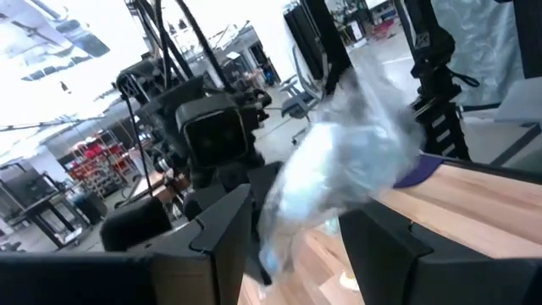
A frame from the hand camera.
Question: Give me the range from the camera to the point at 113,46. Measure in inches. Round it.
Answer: 155 inches

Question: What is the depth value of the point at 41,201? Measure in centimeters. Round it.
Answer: 432 centimeters

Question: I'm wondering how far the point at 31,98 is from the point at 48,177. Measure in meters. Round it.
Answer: 1.22 meters

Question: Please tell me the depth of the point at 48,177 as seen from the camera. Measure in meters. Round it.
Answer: 4.29 meters

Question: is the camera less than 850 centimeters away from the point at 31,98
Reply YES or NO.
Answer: YES

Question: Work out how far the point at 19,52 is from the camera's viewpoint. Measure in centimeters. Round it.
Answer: 369 centimeters

